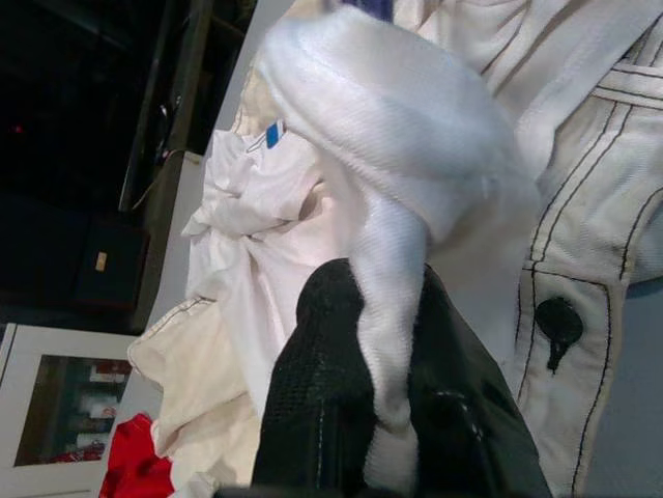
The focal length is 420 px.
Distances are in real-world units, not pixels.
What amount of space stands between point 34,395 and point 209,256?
829mm

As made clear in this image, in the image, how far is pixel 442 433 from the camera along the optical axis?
2.23 inches

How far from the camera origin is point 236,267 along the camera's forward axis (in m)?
0.413

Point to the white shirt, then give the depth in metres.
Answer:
[394, 166], 0.062 metres

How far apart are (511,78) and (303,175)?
0.543ft

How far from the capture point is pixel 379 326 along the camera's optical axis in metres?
0.060

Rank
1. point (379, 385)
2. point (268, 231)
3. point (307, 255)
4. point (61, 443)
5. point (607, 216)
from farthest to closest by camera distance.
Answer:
point (61, 443) > point (268, 231) > point (307, 255) > point (607, 216) > point (379, 385)

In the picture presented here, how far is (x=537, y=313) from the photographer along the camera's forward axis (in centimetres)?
16.8

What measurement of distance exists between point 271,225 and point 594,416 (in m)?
0.266

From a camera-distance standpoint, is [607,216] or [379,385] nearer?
[379,385]

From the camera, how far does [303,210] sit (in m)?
0.311

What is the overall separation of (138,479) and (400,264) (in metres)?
0.543

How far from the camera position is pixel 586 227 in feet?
0.526

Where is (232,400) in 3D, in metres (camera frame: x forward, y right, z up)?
(0.322, -0.079, -0.117)

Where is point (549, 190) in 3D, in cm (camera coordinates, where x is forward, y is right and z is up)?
(17.6, 8.9, 2.4)

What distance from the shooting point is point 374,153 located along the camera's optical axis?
0.204 ft

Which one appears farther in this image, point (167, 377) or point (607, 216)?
point (167, 377)

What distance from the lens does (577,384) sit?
0.155m
